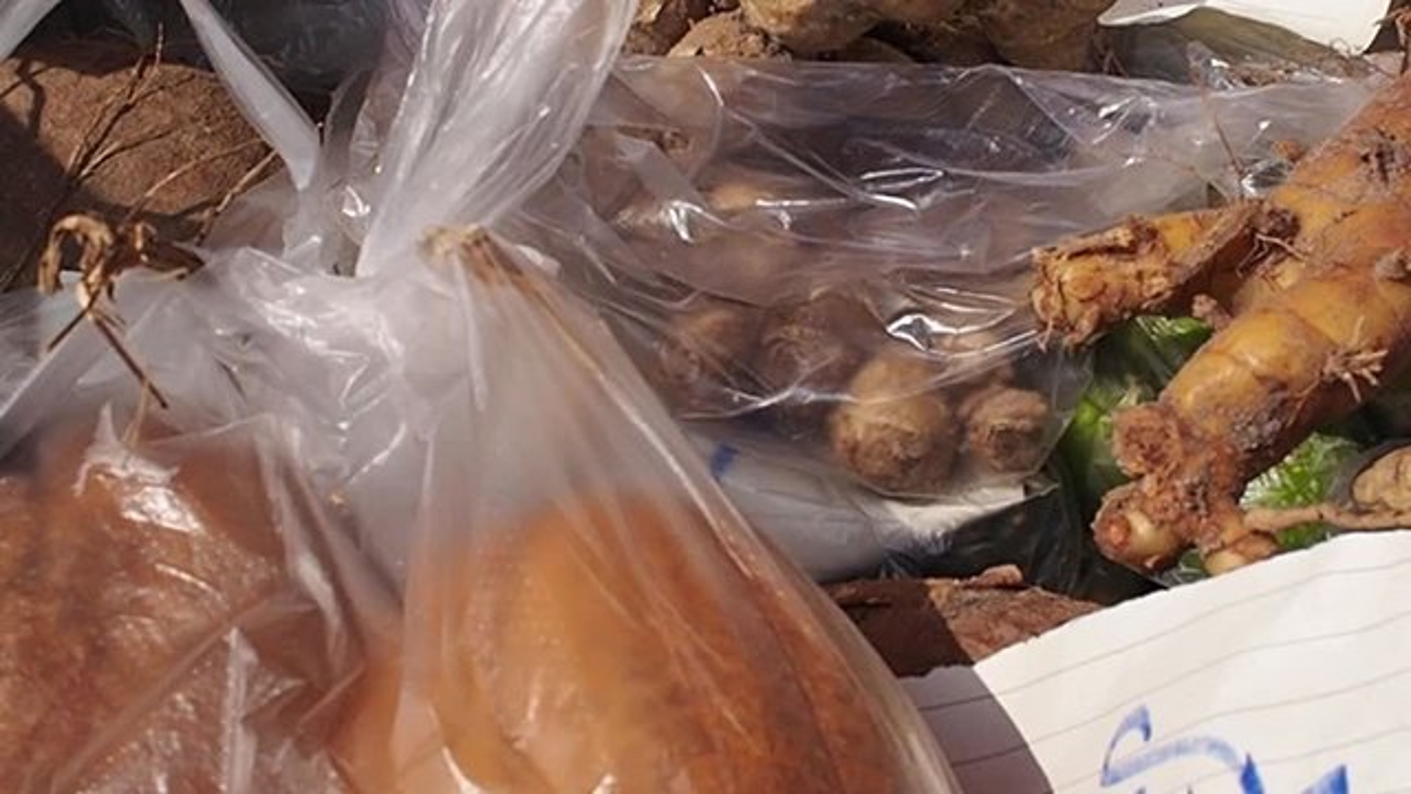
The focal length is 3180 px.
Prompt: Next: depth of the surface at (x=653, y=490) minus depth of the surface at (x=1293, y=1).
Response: -345 millimetres

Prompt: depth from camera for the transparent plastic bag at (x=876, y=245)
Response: 939 millimetres

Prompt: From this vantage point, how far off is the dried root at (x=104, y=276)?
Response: 745 millimetres

